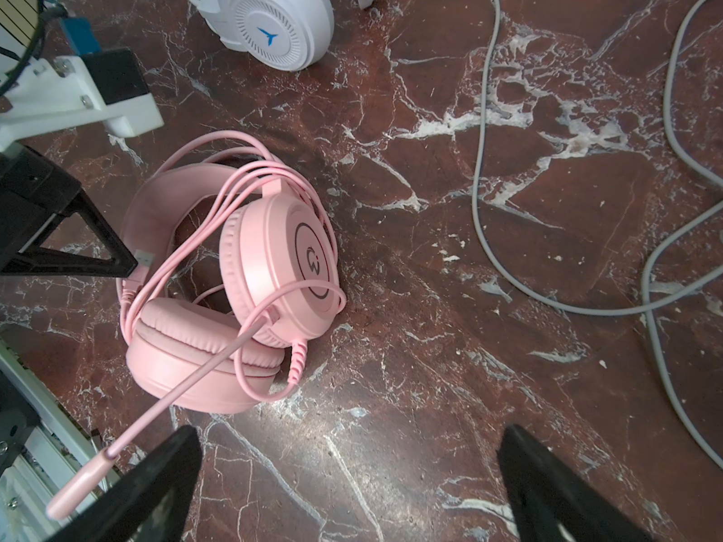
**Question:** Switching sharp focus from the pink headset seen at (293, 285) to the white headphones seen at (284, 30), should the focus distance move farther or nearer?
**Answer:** farther

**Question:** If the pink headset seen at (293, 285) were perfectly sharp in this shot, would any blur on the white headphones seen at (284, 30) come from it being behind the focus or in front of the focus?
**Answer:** behind the focus

